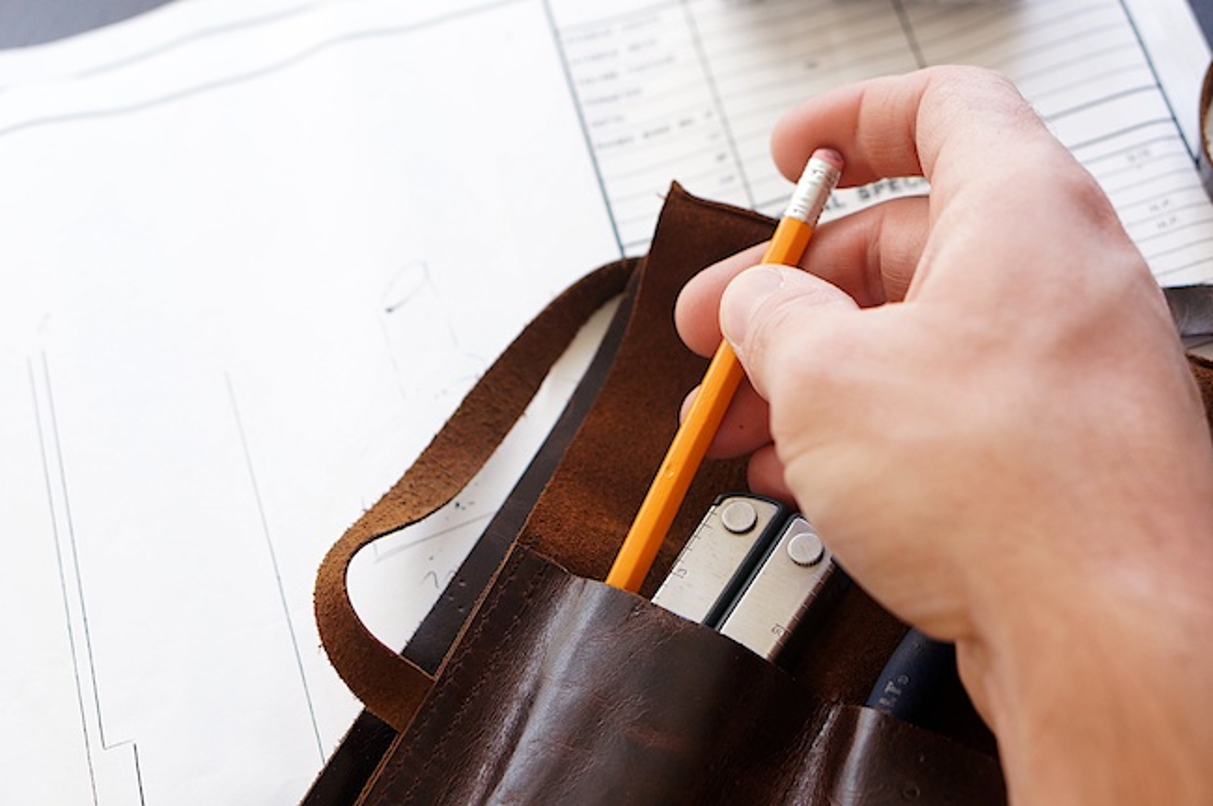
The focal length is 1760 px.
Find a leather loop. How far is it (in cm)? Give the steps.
Location: (439, 487)
Edge pixels: (338, 670), (622, 260)
Size in the image = √((622 - 338)² + (670 - 260)²) = 499 px
Real size ≈ 12.9 cm
Depth = focal length · real size / size in the image = 1760 · 12.9 / 499 = 45.5 cm
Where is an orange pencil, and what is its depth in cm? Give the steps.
Location: (715, 389)
Edge pixels: (618, 586), (831, 150)
Size in the image = √((831 - 618)² + (586 - 150)²) = 485 px
Real size ≈ 11.4 cm
Depth = focal length · real size / size in the image = 1760 · 11.4 / 485 = 41.4 cm
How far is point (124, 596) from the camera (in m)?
0.46
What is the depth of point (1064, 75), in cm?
51.7
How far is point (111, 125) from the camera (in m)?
0.52
